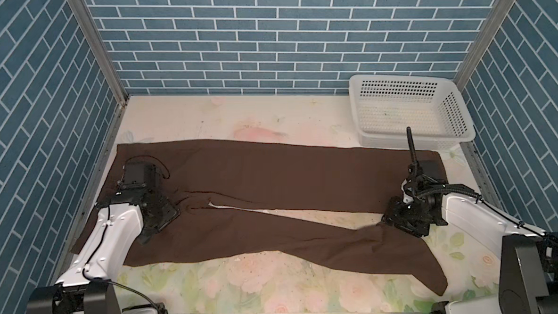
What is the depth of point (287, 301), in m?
0.812
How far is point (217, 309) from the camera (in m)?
0.800
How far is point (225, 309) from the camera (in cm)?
79.9
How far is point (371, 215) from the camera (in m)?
0.941
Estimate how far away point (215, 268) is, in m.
0.859
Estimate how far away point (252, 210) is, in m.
0.951
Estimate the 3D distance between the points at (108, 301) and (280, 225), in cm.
56.2
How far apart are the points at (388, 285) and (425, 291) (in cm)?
9.0
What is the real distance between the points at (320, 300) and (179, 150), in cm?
58.9
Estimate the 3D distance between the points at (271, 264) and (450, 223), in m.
0.434
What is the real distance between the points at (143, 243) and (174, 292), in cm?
15.4
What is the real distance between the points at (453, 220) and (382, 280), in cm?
30.2
